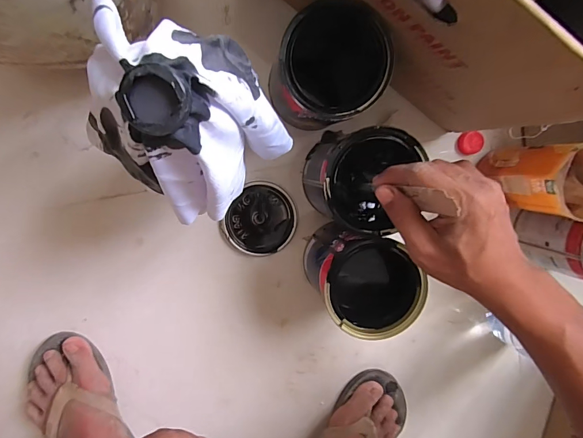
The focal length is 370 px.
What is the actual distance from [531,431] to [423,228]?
1.698 feet

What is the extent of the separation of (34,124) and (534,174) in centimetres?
59.0

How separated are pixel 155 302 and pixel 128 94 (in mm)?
387

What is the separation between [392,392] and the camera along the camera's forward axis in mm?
543

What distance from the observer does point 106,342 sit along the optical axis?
49.0 cm

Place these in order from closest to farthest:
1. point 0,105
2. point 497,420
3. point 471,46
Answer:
point 471,46 < point 0,105 < point 497,420

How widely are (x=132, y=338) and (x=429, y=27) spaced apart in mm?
498

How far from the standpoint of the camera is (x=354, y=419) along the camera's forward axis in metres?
0.510

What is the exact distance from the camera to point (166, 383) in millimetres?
498

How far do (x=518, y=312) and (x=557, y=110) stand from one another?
0.563 feet

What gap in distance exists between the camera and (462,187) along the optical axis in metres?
0.284

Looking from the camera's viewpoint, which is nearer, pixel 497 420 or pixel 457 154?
pixel 457 154

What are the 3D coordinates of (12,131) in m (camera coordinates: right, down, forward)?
(-0.361, -0.113, 0.448)

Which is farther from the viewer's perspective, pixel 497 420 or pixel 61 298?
pixel 497 420

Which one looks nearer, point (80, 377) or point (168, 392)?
point (80, 377)

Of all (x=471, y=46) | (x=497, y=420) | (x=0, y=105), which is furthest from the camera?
(x=497, y=420)

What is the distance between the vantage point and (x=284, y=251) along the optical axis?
49.7 centimetres

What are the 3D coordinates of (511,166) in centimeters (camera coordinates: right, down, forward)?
(25.9, -6.2, 46.3)

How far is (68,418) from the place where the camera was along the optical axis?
0.445 meters

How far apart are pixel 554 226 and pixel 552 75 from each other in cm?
26.5

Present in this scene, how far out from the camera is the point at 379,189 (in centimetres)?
31.7

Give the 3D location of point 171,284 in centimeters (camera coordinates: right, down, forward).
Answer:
(-16.3, 8.9, 48.7)

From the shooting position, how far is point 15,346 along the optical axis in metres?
0.476
